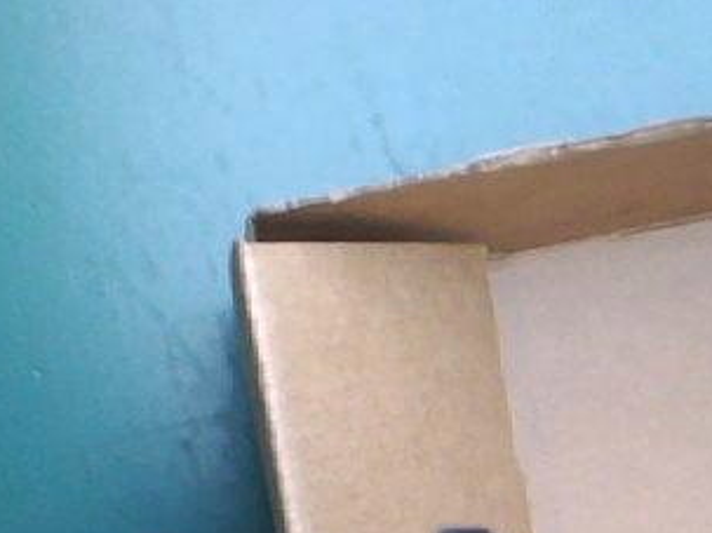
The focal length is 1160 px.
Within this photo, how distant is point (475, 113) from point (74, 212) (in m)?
0.123

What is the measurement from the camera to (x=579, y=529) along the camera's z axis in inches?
12.65

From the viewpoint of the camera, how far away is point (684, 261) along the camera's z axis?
33.7cm

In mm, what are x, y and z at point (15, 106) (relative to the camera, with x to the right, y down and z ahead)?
(-100, -47, 340)

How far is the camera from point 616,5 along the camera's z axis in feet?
1.188

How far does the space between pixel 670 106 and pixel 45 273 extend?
7.59 inches

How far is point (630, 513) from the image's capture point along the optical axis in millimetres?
323

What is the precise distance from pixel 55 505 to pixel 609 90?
0.204m

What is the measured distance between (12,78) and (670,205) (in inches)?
7.48

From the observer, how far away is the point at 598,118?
0.356 meters

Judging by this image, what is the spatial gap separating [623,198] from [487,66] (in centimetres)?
8.5

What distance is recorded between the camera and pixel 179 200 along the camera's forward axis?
0.341 metres

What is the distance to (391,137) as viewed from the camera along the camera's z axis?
349mm

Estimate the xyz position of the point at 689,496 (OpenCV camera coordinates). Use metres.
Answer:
(0.092, 0.064, 0.325)

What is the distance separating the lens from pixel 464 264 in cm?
31.3

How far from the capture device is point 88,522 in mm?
323

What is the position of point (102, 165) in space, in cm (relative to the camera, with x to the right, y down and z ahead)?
(-7.5, -3.0, 34.0)

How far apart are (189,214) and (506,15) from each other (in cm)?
11.4
